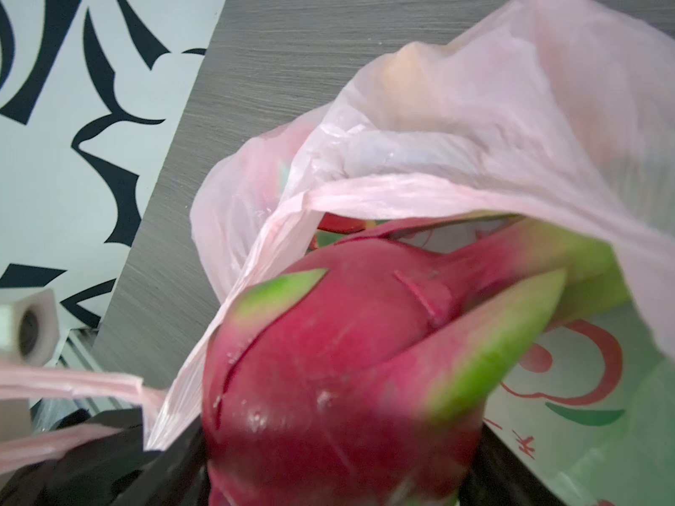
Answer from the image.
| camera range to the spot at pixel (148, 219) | 43.4 cm. |
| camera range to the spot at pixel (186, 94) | 47.1 cm. |
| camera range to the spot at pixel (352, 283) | 7.5 cm. |
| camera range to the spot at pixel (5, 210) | 35.4 cm. |
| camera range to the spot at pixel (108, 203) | 43.4 cm. |
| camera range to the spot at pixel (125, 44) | 39.4 cm. |
